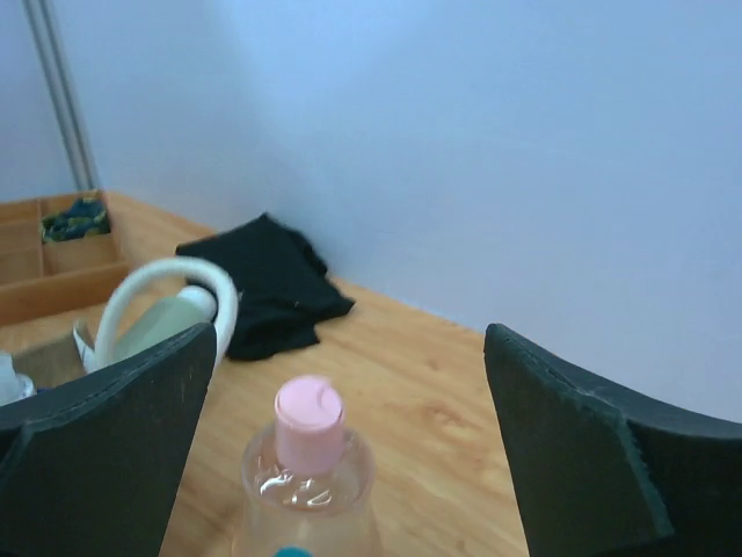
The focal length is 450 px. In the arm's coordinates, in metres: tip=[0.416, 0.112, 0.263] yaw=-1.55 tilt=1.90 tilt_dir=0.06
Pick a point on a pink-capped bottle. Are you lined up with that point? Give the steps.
Pink-capped bottle: at (308, 463)
Going straight down, the gripper lands at: (332, 499)
Offset right in the image ≈ -0.011 m
Offset up in the image ≈ 0.007 m
Image right, in the arm's axes = (cos(yaw), sin(yaw)) = (cos(-1.55), sin(-1.55)) = (0.021, -1.000)
Image up, in the arm's axes = (-sin(yaw), cos(yaw)) = (1.000, 0.021)
Move = offset right * image right + offset up * image up = -0.011 * (0.021, -1.000) + 0.007 * (1.000, 0.021) = (0.007, 0.011) m
Goal = tip + move = (0.416, 0.112) + (0.007, 0.011) = (0.423, 0.123) m
Length of the move = sqrt(0.007^2 + 0.011^2) = 0.013 m
Lined up (within 0.02 m)? 0.013 < 0.02, so yes
